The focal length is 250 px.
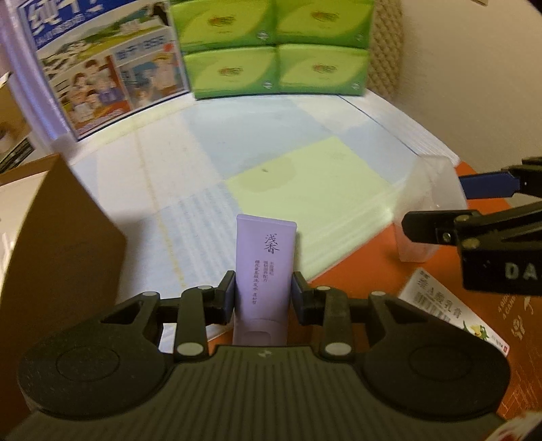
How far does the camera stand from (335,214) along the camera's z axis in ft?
0.75

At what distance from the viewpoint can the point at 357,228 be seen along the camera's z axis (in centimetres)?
21.9

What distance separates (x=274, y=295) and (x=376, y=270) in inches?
4.12

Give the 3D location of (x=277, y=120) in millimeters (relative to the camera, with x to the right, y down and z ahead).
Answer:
(17, -122, 314)

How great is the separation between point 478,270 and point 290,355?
79 millimetres

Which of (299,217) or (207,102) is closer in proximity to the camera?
(299,217)

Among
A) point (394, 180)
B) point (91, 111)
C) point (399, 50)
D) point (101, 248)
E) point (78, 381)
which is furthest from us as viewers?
point (399, 50)

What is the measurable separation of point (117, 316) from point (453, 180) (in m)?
0.21

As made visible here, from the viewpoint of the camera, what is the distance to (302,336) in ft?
0.55

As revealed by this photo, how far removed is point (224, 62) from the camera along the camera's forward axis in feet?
0.99

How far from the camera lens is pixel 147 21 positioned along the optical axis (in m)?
0.25

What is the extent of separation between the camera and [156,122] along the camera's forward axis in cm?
33.5

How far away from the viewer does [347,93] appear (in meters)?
0.34

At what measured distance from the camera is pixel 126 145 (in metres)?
0.31

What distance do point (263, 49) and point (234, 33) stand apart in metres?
0.04

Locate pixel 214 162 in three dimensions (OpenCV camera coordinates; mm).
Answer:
(-56, -58, 275)

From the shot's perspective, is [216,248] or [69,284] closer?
[69,284]

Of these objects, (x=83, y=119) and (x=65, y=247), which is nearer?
(x=65, y=247)

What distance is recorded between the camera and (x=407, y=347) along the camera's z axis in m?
0.05

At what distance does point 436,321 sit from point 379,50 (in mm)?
739

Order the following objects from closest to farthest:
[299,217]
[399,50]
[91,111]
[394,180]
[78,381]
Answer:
[78,381], [299,217], [394,180], [91,111], [399,50]

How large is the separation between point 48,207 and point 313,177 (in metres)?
0.23

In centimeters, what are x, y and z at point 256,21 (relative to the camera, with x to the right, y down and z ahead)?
(-1.0, -24.4, 25.1)
